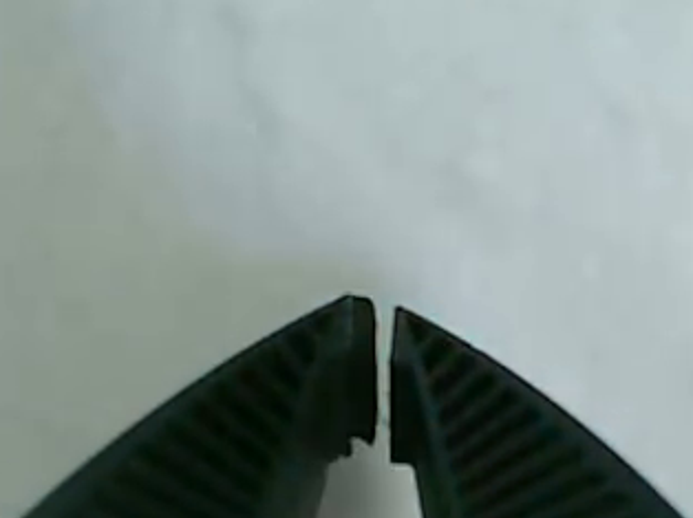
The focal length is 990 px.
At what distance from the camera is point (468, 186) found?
138mm

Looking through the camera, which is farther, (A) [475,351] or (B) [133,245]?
(B) [133,245]

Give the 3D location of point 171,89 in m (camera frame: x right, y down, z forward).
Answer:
(-0.025, -0.025, 0.146)

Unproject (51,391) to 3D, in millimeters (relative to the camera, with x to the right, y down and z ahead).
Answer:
(-41, 18, 147)

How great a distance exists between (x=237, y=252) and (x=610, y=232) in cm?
5.2

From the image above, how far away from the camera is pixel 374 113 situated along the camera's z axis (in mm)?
141

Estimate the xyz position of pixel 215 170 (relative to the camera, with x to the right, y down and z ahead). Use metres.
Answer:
(-0.019, -0.013, 0.144)

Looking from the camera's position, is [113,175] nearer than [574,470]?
No

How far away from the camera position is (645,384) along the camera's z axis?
0.428 feet

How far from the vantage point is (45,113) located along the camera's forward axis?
14.9cm

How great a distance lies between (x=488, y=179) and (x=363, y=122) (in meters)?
0.020

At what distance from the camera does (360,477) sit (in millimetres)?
139

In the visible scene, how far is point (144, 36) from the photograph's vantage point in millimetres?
147

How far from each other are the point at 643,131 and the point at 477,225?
0.027 meters

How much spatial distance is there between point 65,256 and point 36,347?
13 mm

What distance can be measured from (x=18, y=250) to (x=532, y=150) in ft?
0.246

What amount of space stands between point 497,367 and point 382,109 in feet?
0.147

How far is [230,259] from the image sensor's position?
0.143 metres

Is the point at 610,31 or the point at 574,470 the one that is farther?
the point at 610,31

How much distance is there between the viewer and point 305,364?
0.117 metres

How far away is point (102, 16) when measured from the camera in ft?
0.485
